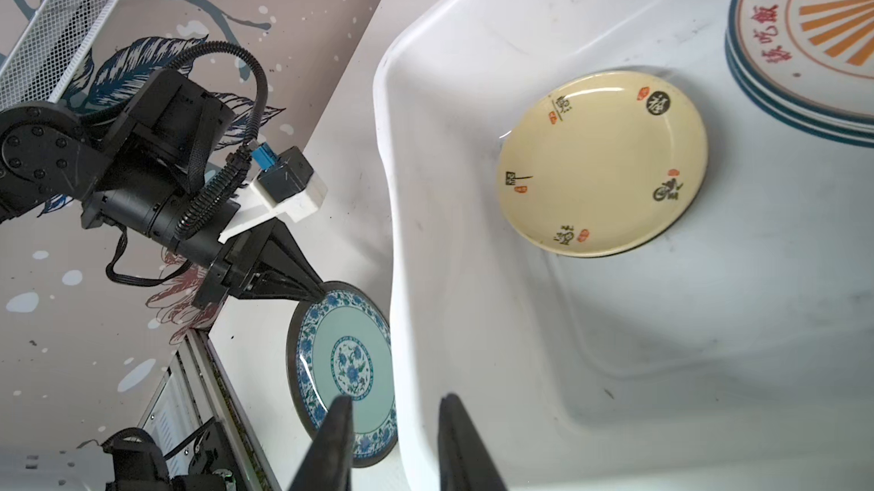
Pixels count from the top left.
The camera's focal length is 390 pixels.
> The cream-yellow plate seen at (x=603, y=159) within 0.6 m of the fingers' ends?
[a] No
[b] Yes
b
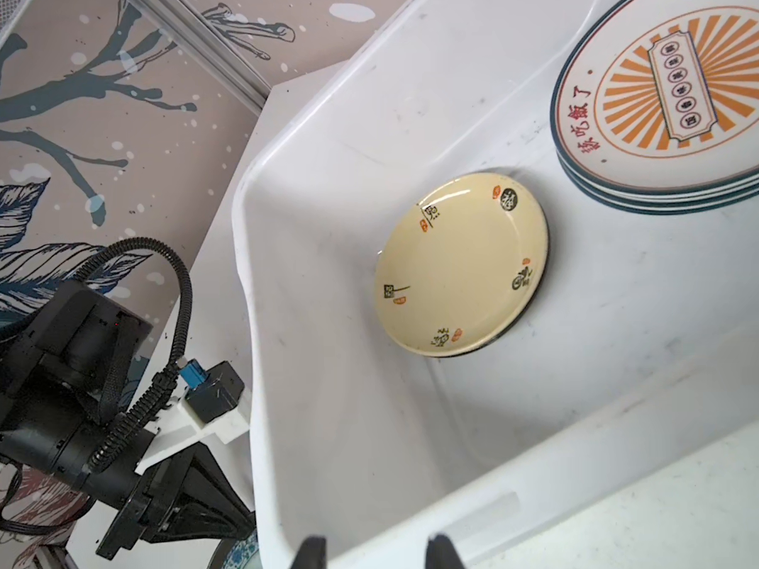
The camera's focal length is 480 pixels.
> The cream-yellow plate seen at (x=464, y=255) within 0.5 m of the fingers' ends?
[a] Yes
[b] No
a
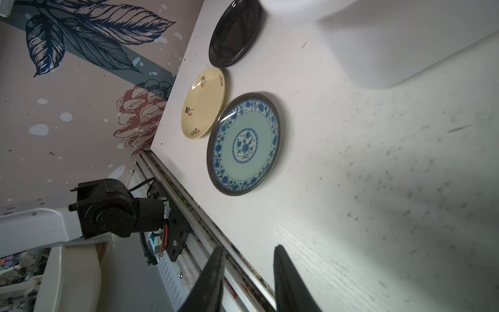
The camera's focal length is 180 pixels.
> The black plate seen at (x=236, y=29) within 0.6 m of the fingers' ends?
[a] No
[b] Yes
b
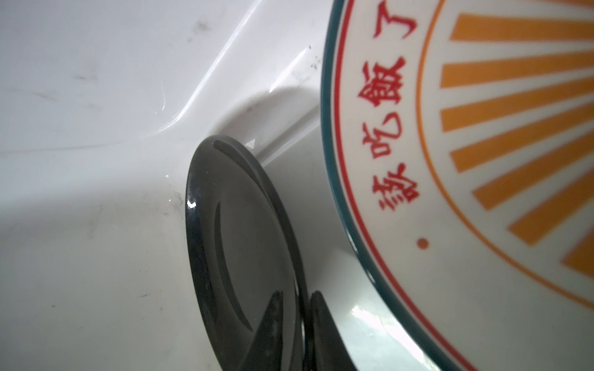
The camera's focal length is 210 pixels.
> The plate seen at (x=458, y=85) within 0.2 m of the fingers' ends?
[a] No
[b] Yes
b
